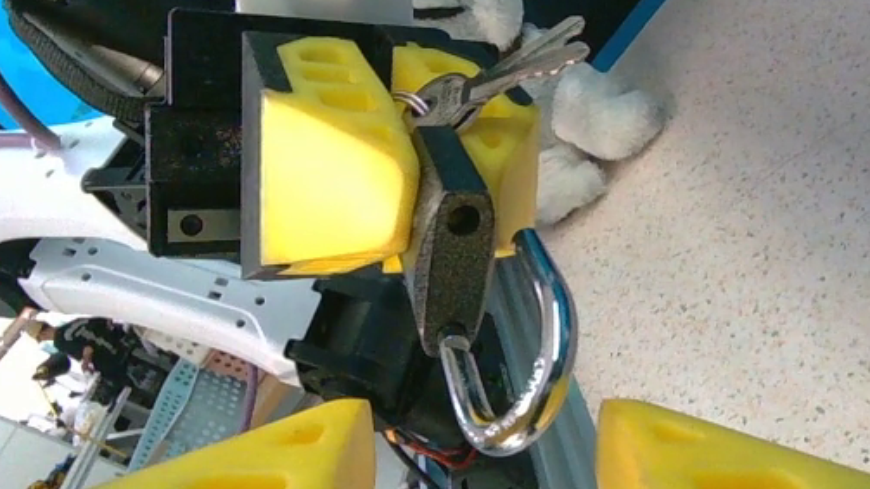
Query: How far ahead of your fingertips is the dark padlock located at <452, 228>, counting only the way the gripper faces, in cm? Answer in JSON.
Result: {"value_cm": 2.6}
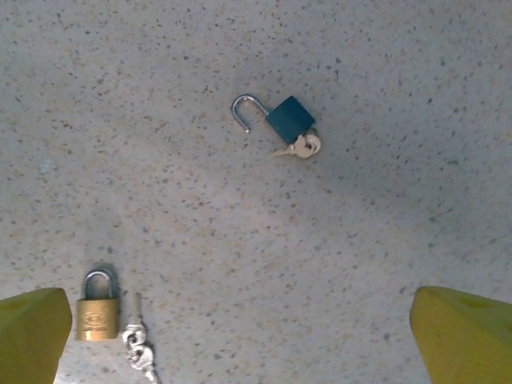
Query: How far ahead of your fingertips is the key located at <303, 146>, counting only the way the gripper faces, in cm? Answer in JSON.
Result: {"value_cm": 14.9}
